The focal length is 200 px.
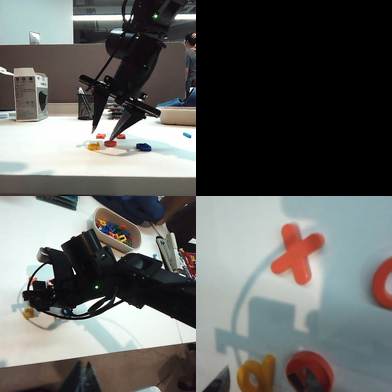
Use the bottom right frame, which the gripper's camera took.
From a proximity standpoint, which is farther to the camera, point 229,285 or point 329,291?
point 229,285

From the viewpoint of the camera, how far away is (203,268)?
0.121 meters

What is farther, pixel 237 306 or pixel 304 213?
pixel 237 306

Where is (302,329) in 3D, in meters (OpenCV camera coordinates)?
(0.004, 0.019, 0.106)

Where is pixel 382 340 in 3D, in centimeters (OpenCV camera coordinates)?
(3.9, 2.1, 9.1)

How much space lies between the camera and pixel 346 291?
9.2 cm

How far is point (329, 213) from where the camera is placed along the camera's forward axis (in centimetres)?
8.6

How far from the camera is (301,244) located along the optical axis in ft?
0.294

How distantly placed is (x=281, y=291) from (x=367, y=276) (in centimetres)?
4.2

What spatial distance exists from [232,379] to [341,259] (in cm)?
10.7

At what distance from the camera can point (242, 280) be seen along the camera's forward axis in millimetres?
112

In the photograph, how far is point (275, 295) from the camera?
0.106m

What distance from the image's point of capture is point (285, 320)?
0.108m

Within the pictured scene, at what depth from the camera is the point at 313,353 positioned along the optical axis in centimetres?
10.6

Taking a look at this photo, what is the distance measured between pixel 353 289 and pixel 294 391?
70mm

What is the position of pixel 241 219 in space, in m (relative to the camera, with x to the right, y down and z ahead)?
(-0.026, -0.038, 0.102)

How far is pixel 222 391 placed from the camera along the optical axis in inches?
3.38

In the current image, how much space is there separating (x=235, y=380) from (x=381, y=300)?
107mm

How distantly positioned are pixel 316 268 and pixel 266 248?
1.08 inches

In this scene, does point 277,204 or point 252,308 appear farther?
point 252,308

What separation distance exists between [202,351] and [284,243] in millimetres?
101
